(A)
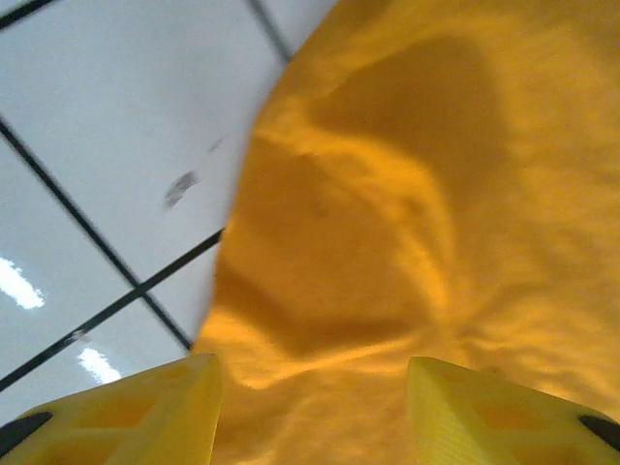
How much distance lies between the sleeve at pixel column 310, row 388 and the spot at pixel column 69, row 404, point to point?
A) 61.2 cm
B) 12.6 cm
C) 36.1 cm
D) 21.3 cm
B) 12.6 cm
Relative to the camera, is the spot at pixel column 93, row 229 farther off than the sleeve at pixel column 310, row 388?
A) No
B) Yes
A) No
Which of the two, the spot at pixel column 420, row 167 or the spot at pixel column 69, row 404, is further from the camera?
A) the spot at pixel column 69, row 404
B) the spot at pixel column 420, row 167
B) the spot at pixel column 420, row 167
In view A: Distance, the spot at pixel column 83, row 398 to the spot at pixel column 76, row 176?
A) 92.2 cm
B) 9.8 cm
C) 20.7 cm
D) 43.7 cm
B) 9.8 cm
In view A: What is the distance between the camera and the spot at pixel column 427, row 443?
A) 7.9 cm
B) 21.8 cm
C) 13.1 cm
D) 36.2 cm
A) 7.9 cm
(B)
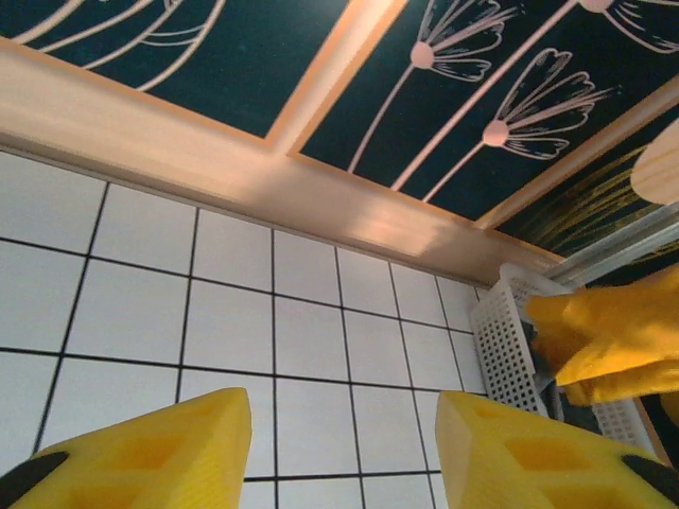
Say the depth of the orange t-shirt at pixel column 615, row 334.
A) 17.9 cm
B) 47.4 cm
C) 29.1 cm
B) 47.4 cm
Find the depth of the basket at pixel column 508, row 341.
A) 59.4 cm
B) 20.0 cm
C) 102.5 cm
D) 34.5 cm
A) 59.4 cm
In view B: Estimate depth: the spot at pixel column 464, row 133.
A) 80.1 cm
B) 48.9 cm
B) 48.9 cm
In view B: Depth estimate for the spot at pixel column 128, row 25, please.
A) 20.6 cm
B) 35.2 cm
B) 35.2 cm
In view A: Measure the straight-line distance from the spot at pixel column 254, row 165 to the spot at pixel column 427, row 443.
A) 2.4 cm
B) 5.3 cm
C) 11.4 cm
C) 11.4 cm
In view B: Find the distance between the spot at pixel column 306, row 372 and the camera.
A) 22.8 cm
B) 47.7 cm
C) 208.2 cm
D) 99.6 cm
B) 47.7 cm
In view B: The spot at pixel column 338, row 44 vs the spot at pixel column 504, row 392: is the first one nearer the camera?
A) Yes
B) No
A) Yes
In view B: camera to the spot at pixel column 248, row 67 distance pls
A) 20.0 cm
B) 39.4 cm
B) 39.4 cm
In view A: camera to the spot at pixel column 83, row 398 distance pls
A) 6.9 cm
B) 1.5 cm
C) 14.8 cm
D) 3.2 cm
A) 6.9 cm
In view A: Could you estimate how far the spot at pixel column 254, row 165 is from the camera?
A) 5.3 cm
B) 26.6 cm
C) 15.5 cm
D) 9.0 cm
C) 15.5 cm
